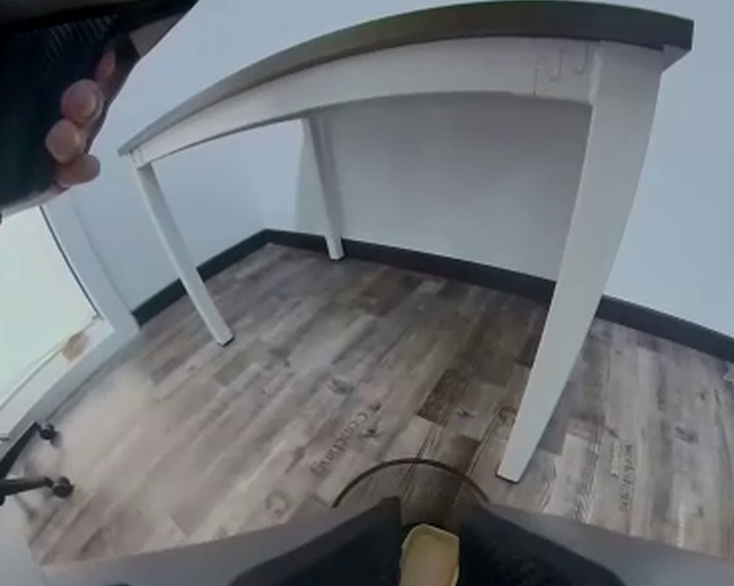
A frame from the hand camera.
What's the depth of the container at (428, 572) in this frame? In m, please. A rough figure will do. Looks like 0.45 m.
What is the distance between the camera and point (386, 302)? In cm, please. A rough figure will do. I'd say 132 cm.
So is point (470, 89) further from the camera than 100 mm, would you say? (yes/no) yes
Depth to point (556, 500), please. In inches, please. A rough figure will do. The camera is 20 in from point (556, 500).
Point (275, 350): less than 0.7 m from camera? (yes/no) no
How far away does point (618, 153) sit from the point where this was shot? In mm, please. Roughly 203 mm from the viewpoint.
